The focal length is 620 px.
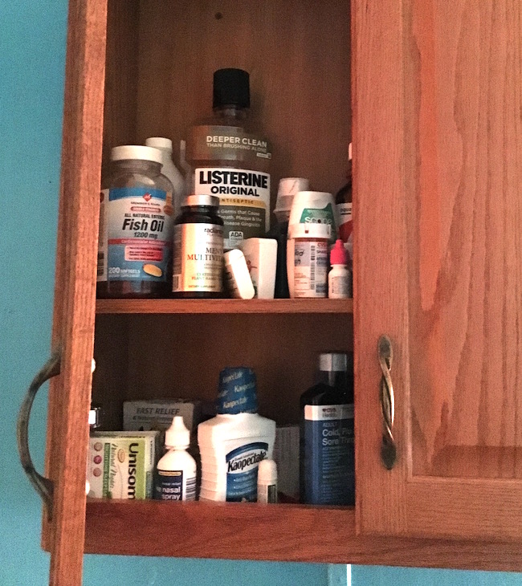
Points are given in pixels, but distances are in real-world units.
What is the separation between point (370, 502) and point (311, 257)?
0.26 meters

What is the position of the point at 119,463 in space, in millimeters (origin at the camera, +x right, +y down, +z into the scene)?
(-158, 190, 687)

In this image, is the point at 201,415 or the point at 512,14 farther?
the point at 201,415

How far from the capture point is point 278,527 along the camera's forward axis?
622mm

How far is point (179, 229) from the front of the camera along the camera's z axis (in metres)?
0.70

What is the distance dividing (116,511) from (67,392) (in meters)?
0.21

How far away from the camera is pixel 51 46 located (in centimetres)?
91

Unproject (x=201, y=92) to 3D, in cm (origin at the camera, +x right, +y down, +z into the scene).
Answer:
(-8, -29, 89)

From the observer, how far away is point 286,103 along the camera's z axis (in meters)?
0.87

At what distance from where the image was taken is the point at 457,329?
1.94 feet

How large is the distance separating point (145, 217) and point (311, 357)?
29 centimetres

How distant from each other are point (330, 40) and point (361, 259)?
41 centimetres

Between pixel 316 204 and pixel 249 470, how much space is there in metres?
0.31

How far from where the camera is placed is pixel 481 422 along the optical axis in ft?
1.91

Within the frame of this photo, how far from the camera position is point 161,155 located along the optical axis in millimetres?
772

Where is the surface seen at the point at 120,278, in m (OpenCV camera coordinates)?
(-0.16, -0.02, 0.70)

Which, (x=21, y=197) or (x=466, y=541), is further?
(x=21, y=197)

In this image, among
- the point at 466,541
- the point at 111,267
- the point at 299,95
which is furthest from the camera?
the point at 299,95

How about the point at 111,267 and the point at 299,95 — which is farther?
the point at 299,95

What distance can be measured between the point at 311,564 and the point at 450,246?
52cm

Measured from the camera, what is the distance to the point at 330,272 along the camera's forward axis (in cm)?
67

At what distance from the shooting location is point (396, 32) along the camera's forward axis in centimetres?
62

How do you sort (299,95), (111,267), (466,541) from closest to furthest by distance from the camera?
1. (466,541)
2. (111,267)
3. (299,95)
